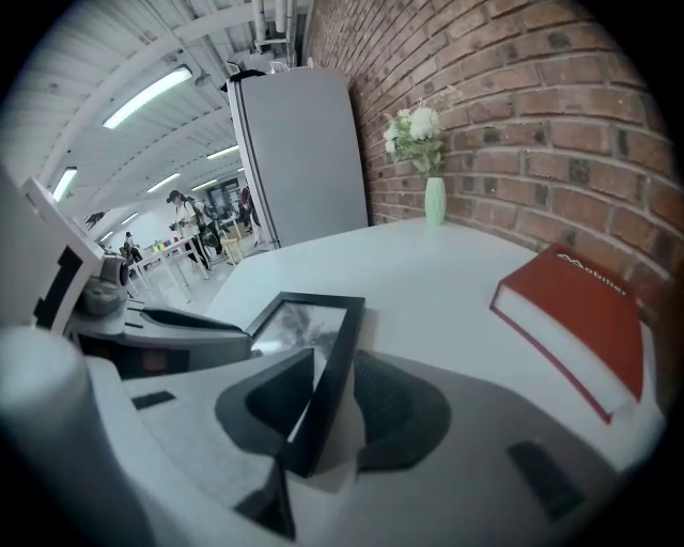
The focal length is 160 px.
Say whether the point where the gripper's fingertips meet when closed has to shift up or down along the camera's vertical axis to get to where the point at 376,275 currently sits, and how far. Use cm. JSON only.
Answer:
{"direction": "up", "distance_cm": 5.0}

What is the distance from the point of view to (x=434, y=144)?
29.3 cm

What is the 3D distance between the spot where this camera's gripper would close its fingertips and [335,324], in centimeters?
3.5

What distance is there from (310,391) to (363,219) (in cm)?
82.9

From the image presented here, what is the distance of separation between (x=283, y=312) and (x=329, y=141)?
785 millimetres

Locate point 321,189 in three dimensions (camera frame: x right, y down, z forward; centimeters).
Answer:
(-5.8, -39.4, 70.4)

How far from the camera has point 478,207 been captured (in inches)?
11.80

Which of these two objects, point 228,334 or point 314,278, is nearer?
point 228,334

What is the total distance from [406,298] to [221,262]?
3.847 meters

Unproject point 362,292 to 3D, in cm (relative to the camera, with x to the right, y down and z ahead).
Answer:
(3.7, 2.4, 20.1)

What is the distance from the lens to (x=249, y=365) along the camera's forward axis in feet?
0.227

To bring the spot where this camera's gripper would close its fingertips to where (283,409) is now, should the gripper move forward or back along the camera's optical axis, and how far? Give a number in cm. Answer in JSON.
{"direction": "back", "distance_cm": 3.9}

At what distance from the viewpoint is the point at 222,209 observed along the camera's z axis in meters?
3.569

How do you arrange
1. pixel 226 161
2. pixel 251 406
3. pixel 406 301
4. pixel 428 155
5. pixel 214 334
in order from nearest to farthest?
pixel 251 406
pixel 214 334
pixel 406 301
pixel 428 155
pixel 226 161

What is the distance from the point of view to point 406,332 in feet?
0.446

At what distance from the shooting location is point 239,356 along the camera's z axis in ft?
0.371

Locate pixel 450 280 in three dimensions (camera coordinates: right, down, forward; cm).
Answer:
(15.4, 0.9, 18.5)

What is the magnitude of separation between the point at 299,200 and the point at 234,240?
731 millimetres

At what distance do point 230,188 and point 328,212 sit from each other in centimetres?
411.6

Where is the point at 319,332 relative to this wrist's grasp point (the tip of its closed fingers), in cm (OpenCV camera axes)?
(-0.6, -0.1, 2.7)

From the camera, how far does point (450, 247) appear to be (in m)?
0.264

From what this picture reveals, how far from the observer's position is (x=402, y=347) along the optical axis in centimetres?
12.4

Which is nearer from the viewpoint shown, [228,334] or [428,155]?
[228,334]

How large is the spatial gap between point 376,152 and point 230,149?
12.976 ft

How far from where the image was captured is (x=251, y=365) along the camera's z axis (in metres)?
0.069

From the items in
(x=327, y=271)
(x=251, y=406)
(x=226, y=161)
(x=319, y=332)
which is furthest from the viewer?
(x=226, y=161)

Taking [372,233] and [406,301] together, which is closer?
[406,301]
